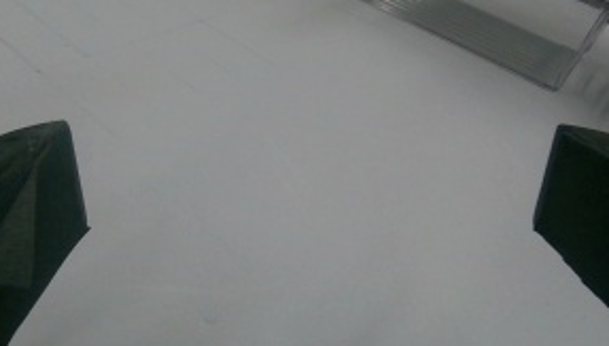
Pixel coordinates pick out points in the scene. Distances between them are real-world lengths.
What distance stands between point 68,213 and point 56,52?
22.8 centimetres

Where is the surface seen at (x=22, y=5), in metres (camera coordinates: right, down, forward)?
(-0.189, -0.113, 0.296)

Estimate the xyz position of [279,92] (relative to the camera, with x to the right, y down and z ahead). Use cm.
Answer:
(-1.6, -5.0, 28.4)

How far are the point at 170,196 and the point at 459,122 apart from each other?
0.632ft

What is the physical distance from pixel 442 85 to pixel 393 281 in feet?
0.600

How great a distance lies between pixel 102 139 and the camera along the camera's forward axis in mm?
224

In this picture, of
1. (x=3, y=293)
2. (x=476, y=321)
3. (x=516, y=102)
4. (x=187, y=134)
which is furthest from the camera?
(x=516, y=102)

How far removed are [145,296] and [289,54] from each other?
0.205 metres

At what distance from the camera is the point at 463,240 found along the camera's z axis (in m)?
0.226

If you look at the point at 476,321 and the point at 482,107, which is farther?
the point at 482,107

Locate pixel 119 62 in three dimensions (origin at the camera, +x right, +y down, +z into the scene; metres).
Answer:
(-0.112, -0.067, 0.272)

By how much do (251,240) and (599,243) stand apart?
141mm

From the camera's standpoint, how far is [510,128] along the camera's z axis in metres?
0.310

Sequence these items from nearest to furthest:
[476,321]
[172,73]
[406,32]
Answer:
[476,321] < [172,73] < [406,32]

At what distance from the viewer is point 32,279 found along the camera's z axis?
2.79 inches

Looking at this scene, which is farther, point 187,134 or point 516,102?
point 516,102

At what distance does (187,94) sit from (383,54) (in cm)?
15.9

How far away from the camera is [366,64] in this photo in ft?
1.092

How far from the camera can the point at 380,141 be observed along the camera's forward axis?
0.270m

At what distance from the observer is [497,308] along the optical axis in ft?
0.660

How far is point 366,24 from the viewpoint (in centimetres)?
38.1

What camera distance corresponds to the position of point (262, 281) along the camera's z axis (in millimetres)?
185

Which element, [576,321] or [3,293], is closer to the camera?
[3,293]
